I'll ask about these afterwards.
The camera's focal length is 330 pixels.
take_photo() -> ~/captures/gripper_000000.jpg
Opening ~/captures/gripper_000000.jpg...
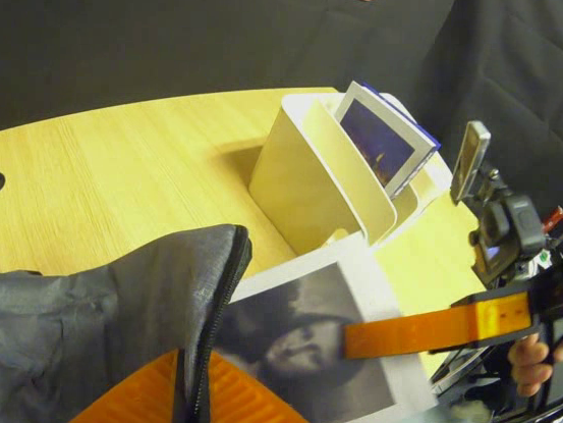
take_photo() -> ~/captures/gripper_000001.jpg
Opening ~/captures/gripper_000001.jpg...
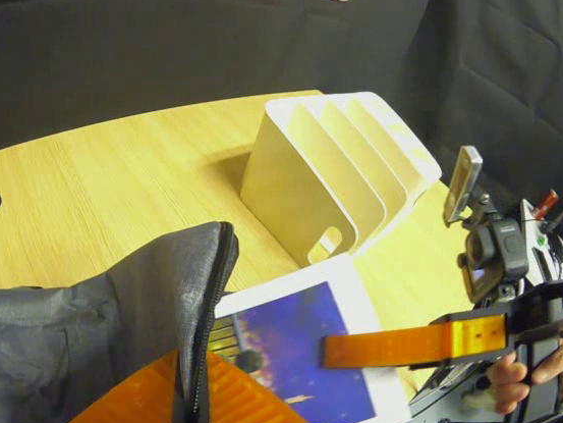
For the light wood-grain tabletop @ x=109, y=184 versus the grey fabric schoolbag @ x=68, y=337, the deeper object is the light wood-grain tabletop.
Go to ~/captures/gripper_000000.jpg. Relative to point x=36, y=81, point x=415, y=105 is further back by 0.743 meters.
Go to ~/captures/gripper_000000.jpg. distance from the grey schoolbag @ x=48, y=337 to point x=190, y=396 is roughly 0.269 meters
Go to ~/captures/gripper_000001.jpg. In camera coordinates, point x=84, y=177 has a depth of 0.459 meters.
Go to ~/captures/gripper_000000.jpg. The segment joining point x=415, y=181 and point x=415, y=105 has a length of 0.733 meters.
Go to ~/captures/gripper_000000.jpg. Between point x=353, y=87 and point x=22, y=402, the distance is 0.645 meters.
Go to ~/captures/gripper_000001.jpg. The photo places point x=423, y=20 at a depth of 1.000 meters.
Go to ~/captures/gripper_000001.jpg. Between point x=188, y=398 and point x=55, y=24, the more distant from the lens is point x=55, y=24.
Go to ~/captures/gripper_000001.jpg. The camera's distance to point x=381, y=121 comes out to 0.595 meters.
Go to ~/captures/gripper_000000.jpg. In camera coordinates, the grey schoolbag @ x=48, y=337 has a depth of 0.249 meters.
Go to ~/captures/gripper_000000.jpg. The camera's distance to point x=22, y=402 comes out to 0.191 meters.
